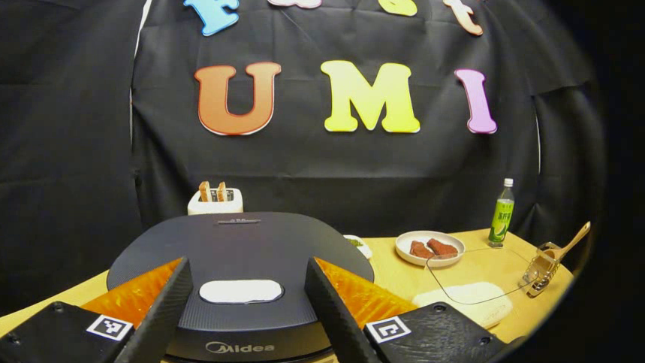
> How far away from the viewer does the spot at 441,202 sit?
86.8 cm
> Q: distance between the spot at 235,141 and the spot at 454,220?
93.6 cm
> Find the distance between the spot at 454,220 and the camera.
88.1 cm
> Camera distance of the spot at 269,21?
73.8 cm
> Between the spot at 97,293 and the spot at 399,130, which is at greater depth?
the spot at 399,130
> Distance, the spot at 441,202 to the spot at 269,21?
104.7 cm
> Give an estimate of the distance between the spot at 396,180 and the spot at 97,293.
93.0 cm
